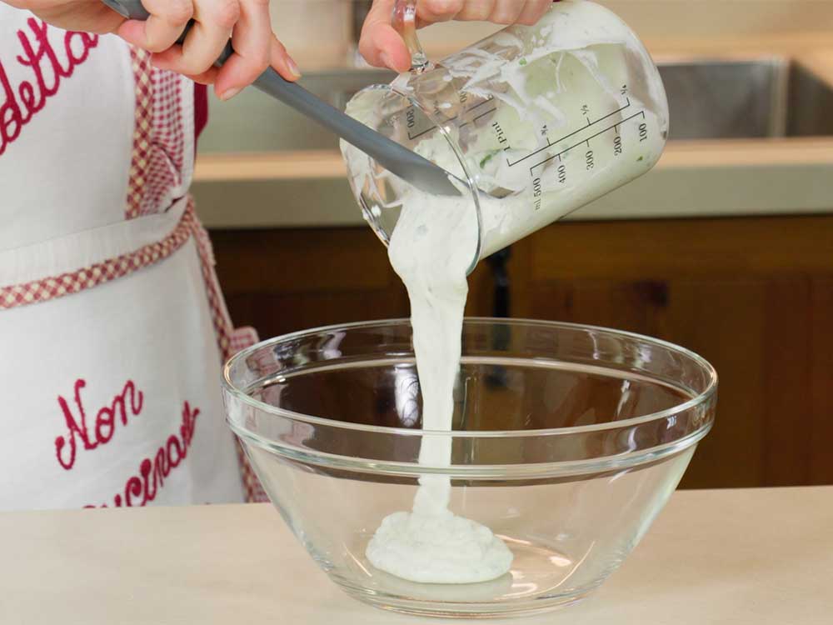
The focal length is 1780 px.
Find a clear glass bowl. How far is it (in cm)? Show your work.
Position in the image: (510, 449)
Edges: (240, 439), (693, 452)
Span in the image = sqrt((693 - 240)**2 + (452 - 439)**2) = 453 px
Physical span ~ 24.0 cm
Distance = focal length * physical span / span in the image = 1780 * 24.0 / 453 = 94.3 cm
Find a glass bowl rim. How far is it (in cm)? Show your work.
Position in the image: (458, 433)
Edges: (225, 383), (715, 383)
Span in the image = 715 - 225 = 490 px
Physical span ~ 25.2 cm
Distance = focal length * physical span / span in the image = 1780 * 25.2 / 490 = 91.5 cm
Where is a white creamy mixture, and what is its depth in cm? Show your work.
Position in the image: (436, 350)
Edges: (433, 197), (436, 580)
Span in the image = sqrt((436 - 433)**2 + (580 - 197)**2) = 383 px
Physical span ~ 21.3 cm
Distance = focal length * physical span / span in the image = 1780 * 21.3 / 383 = 99.0 cm
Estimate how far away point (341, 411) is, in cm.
107.2
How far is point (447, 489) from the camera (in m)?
0.934
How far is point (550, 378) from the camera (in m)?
1.069
